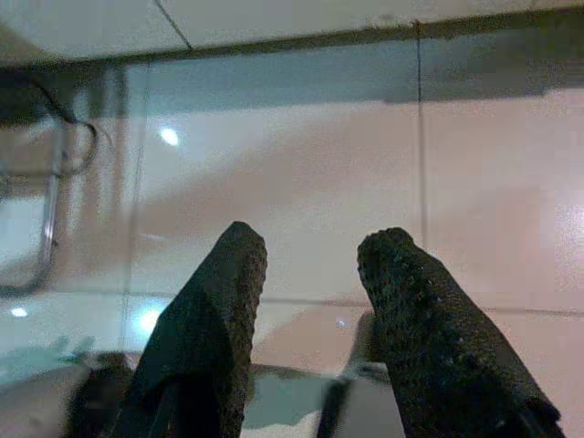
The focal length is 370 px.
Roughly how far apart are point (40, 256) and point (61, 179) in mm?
179

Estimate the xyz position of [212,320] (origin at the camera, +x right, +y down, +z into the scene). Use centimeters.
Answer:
(-1.4, 1.9, 6.4)

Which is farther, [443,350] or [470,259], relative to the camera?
[470,259]

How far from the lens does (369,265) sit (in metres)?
0.100

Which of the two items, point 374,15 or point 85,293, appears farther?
point 85,293

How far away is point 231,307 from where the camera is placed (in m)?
0.068

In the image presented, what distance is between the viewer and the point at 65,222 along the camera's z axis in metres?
0.815

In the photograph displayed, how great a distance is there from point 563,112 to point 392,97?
0.278 meters

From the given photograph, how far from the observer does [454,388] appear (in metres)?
0.060

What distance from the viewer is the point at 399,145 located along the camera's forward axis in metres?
0.665

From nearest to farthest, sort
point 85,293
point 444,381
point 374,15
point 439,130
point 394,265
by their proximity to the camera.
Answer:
point 444,381, point 394,265, point 374,15, point 439,130, point 85,293

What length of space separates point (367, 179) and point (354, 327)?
264 millimetres

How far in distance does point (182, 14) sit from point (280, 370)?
24.34 inches

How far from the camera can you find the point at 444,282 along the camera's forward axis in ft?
0.241

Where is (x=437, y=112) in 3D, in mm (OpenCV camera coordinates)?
(259, -181, 656)

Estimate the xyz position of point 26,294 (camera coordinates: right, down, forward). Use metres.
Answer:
(-0.595, 0.180, 0.819)

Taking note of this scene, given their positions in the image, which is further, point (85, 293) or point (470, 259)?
point (85, 293)

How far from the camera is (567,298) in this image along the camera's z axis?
57.6cm

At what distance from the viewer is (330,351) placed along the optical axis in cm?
64.4

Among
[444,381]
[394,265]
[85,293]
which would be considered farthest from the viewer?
[85,293]

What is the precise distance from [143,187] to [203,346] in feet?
2.570

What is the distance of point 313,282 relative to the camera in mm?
668

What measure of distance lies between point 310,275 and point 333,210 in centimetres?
12.6
